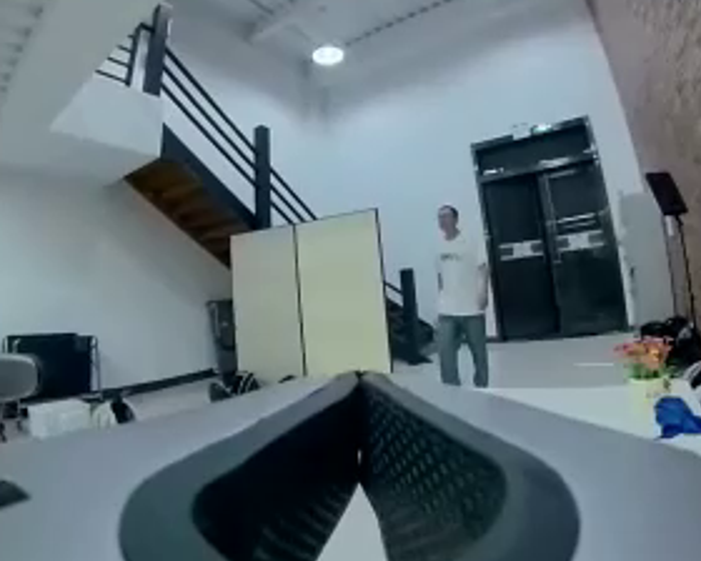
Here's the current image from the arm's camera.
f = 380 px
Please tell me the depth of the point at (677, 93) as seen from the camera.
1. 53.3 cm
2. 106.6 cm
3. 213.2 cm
3
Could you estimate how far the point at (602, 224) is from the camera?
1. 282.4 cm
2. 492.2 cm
2
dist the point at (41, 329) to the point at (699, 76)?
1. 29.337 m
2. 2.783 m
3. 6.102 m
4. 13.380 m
3
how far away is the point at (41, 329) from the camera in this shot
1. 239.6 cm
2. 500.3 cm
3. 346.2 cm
3
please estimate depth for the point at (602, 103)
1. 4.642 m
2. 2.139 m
1
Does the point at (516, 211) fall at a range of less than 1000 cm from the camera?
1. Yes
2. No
1
